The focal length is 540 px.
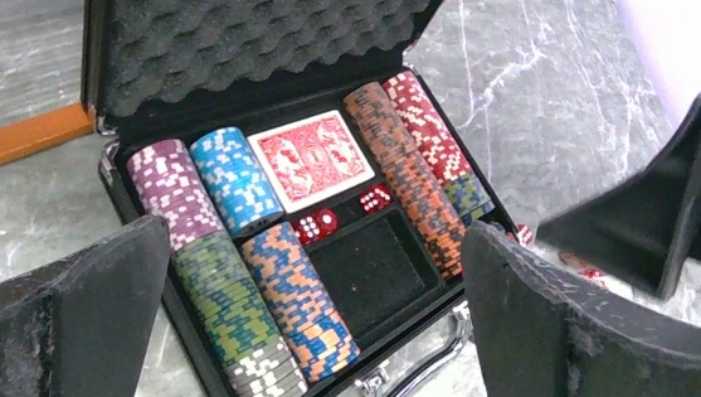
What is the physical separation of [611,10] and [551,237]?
0.700 meters

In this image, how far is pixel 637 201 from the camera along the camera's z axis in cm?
27.7

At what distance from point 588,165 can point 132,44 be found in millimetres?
536

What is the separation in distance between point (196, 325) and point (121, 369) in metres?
0.214

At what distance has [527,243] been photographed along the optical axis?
20.51 inches

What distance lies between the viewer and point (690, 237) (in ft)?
0.841

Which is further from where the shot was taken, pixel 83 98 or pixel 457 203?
pixel 457 203

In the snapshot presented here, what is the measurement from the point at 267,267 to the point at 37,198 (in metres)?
0.151

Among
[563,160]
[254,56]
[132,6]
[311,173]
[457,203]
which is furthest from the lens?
[563,160]

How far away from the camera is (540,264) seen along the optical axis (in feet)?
0.357

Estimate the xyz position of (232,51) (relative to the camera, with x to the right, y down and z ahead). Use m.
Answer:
(-0.079, -0.098, 0.354)

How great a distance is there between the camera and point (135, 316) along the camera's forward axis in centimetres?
12.5

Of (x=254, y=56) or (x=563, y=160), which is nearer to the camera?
(x=254, y=56)

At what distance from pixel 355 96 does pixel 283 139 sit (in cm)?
7.7

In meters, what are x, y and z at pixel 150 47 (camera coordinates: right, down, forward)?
(-0.117, -0.088, 0.309)

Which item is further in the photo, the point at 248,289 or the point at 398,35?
the point at 398,35

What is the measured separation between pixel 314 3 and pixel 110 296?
30.4cm

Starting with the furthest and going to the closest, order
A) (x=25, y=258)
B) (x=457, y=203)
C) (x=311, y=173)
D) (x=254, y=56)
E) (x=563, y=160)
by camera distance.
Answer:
(x=563, y=160) > (x=457, y=203) > (x=311, y=173) > (x=254, y=56) > (x=25, y=258)

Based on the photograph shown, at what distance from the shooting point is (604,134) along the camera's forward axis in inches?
27.47

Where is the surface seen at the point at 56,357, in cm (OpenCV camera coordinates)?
(-4.9, 2.6, 9.0)

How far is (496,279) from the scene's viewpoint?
119 mm

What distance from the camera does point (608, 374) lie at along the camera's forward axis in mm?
71

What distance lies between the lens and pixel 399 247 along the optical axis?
0.452 meters
